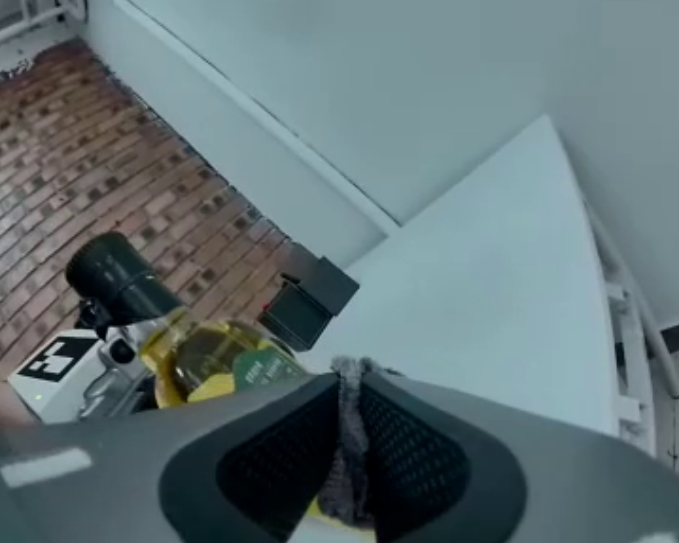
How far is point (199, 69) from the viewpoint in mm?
619

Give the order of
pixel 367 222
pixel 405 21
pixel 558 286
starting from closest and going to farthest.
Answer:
pixel 558 286
pixel 405 21
pixel 367 222

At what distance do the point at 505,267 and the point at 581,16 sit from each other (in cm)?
38.0

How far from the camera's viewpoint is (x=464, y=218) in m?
0.369

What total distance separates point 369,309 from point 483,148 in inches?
13.68

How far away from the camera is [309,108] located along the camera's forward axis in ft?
1.898

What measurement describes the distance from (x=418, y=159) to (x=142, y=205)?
839 mm

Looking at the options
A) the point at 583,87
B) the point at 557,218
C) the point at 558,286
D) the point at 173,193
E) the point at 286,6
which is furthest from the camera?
the point at 173,193

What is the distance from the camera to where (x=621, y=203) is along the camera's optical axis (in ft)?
1.172

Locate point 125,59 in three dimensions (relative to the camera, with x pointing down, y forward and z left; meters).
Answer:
(-0.771, 0.767, 0.835)

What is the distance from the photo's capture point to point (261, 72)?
56.3 cm

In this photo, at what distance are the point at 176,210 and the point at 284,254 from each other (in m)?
0.387

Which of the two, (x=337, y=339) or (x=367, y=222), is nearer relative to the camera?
(x=337, y=339)

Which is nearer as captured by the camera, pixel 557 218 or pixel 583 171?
pixel 557 218

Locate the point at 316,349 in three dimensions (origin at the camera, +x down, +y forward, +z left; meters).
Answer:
(0.144, 0.525, 0.042)

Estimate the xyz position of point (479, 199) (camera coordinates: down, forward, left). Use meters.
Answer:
(-0.099, 0.367, -0.199)

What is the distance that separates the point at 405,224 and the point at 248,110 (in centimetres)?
49.0

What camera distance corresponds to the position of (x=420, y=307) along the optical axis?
1.024ft

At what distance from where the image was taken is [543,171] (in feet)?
0.843

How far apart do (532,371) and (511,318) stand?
49mm

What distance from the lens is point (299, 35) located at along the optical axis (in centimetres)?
45.2

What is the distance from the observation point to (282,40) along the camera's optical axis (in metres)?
0.478

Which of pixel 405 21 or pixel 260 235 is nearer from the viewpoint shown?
pixel 405 21
